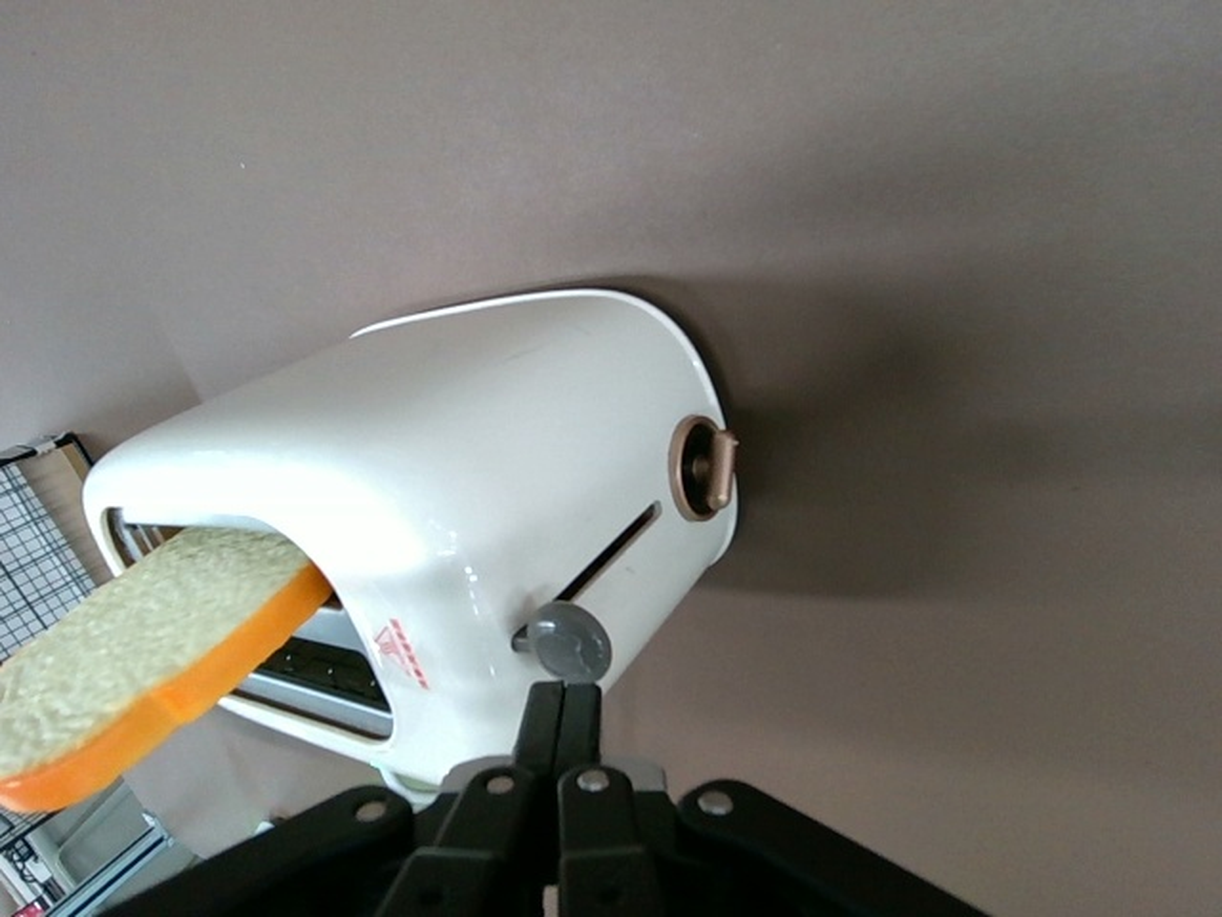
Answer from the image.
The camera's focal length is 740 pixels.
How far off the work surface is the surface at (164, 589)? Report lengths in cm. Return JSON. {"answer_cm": 17.2}
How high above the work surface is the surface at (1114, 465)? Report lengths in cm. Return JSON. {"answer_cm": 0.0}
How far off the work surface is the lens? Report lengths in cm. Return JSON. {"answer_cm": 25.7}
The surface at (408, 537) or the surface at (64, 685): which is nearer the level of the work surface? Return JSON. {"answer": "surface at (408, 537)"}
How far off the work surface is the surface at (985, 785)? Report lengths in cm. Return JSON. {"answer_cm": 0.0}
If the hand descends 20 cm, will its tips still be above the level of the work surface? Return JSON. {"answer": false}
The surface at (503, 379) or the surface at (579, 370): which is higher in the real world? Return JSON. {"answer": "surface at (503, 379)"}
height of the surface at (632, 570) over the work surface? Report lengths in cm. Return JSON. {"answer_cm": 9.4}
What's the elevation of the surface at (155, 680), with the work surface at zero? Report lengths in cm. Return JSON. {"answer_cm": 19.9}
